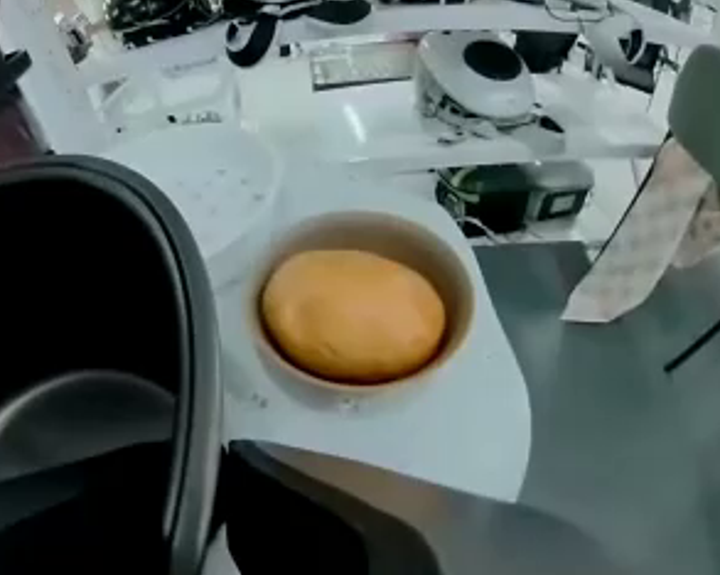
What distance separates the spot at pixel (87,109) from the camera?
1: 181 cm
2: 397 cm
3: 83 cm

3

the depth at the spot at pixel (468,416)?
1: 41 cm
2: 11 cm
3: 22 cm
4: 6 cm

3

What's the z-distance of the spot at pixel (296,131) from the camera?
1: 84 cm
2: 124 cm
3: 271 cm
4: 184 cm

2

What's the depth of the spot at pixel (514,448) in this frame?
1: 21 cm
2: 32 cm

1

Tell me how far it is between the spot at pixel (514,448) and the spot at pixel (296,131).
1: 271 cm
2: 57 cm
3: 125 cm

3

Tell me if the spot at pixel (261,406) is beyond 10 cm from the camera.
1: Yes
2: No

1

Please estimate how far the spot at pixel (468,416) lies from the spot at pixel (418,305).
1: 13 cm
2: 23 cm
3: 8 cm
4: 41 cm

3

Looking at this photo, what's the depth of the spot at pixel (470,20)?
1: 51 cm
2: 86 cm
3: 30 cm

2

